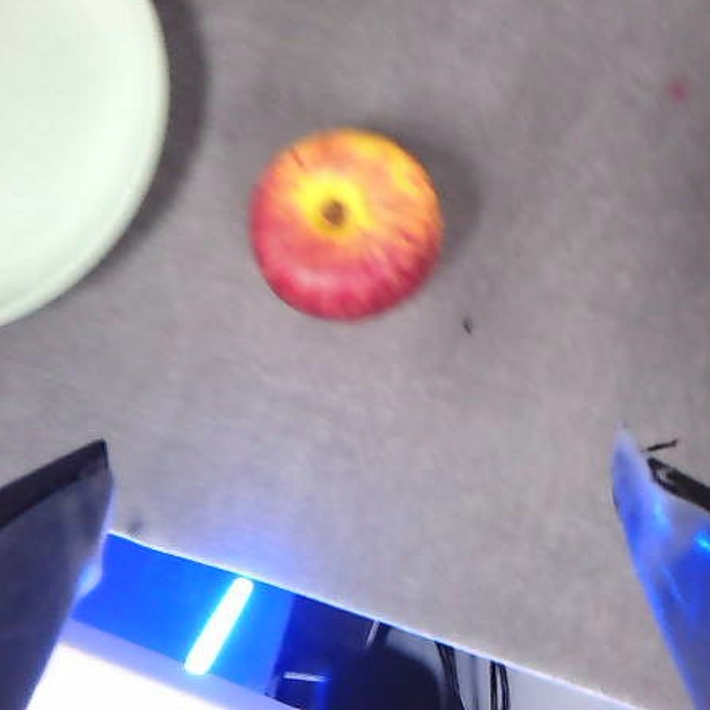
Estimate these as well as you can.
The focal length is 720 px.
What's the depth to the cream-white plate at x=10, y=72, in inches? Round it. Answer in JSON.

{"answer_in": 12}

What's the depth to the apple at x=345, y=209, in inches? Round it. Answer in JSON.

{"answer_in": 10}

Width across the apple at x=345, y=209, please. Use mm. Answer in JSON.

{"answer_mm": 66}

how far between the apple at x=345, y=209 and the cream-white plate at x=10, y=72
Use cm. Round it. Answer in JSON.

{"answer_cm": 18}

